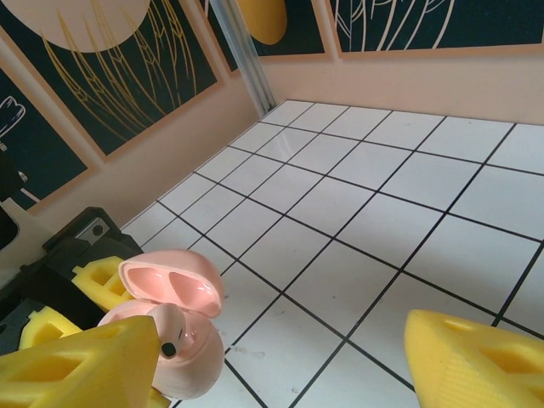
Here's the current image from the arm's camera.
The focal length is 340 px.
**how far forward must the claw go to be level with the white tile at x=389, y=227**
approx. 301 millimetres

**Give me the fingertip distance to the pale pink earbud.**
approx. 32 millimetres

**Quick check: fingertips to the pink charging case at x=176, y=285, along the approach axis, how far?**
approx. 27 millimetres

**How far left or right should I steer the arm to line up with the pink charging case?**
left: 36 millimetres

**Side of the white tile at x=389, y=227 with respect to the end effector: left or right?**
right

